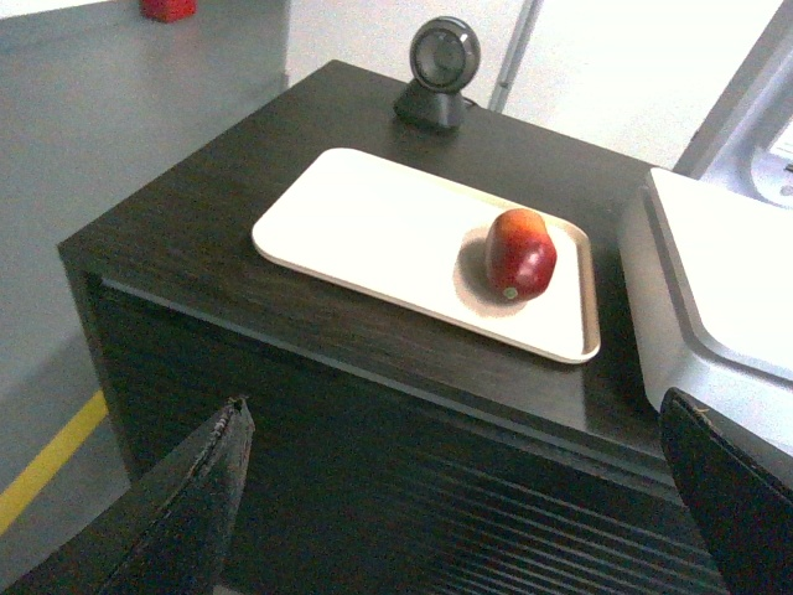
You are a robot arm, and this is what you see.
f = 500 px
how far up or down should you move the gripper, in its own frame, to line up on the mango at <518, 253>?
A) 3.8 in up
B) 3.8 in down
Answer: B) 3.8 in down
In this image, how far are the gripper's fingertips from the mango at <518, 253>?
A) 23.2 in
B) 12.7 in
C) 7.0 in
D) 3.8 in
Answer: B) 12.7 in
